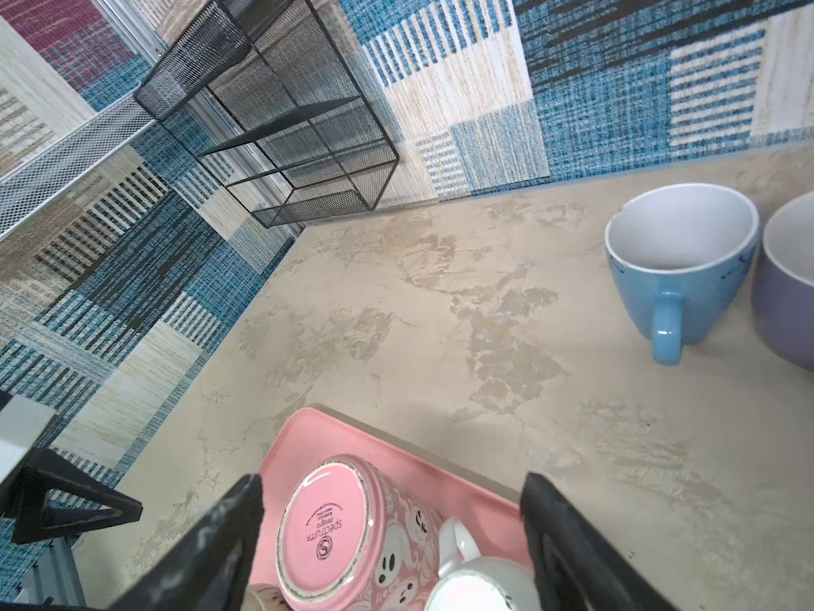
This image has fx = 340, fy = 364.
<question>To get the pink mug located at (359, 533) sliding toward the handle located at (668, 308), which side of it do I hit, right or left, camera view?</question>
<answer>Left</answer>
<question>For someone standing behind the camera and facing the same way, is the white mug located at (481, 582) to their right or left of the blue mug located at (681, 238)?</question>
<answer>Left</answer>
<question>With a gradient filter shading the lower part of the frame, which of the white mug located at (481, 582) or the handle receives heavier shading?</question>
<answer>The white mug</answer>
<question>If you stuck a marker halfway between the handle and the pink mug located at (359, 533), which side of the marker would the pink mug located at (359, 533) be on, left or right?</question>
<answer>Left</answer>
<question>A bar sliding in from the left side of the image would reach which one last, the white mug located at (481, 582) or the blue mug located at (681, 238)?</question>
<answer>The blue mug</answer>
